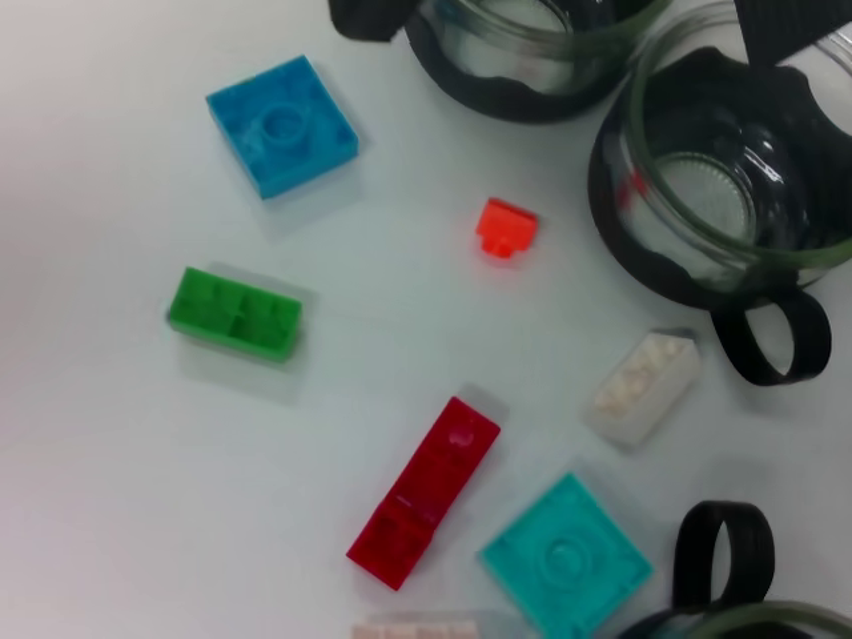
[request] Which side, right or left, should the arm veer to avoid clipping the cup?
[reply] Left
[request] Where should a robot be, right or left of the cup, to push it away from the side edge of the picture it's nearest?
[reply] Right
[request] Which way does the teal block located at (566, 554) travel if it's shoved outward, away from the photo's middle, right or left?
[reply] Right
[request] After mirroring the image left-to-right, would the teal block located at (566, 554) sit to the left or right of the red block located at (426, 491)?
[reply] Left
